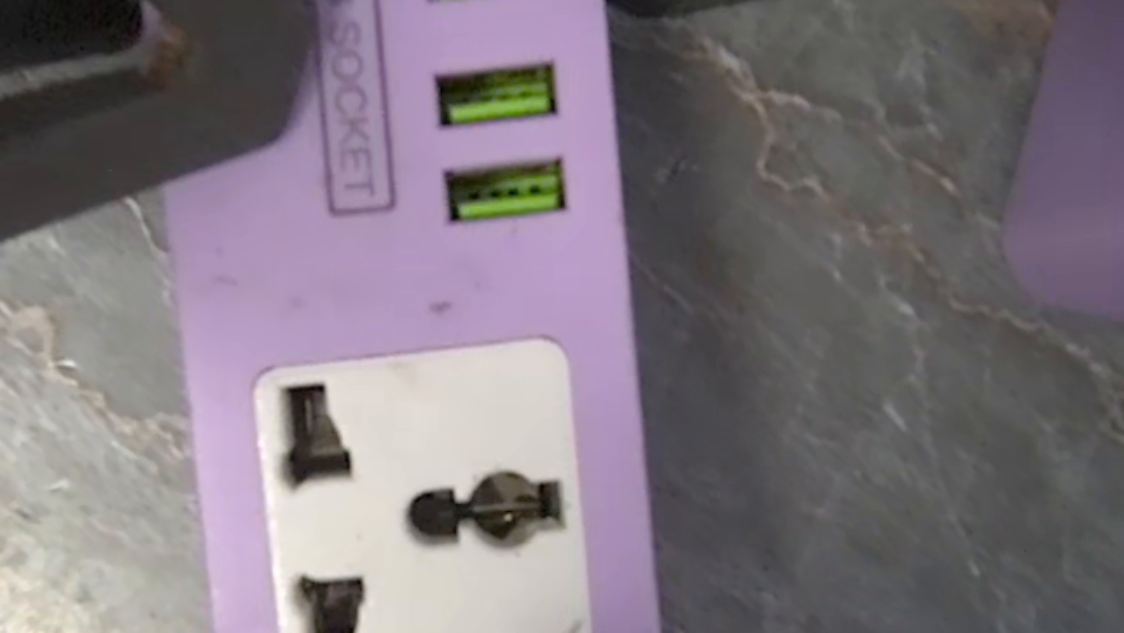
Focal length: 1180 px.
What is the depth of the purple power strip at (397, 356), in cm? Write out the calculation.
Physical size: about 4.8 cm
Opposite edges: (188, 375), (632, 335)
Size in the image = sqrt((632 - 188)^2 + (375 - 335)^2) = 446 px
Distance from the camera = focal length * physical size / size in the image = 1180 * 4.8 / 446 = 12.7 cm
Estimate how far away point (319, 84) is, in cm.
12.5
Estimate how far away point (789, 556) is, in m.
0.16
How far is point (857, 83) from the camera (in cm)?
15.4
